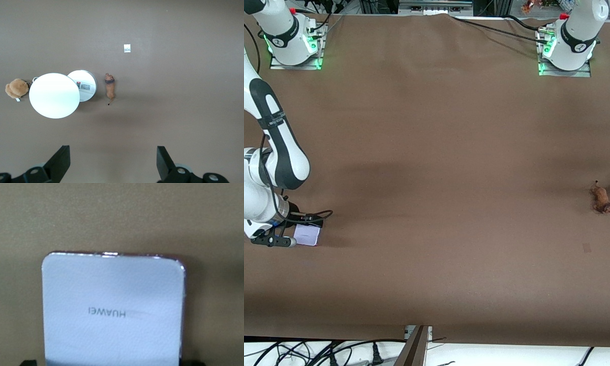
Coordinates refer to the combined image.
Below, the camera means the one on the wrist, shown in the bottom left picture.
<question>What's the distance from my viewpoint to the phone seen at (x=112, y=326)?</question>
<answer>13.5 cm</answer>
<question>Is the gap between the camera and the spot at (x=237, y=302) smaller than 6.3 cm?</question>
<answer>no</answer>
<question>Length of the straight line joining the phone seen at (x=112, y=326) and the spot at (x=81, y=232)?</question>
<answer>5.4 cm</answer>
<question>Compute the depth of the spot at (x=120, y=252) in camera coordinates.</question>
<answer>14.5 cm</answer>
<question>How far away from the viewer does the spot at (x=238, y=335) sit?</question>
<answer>13.7 cm</answer>
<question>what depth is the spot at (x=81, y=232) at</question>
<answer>14.8 cm</answer>
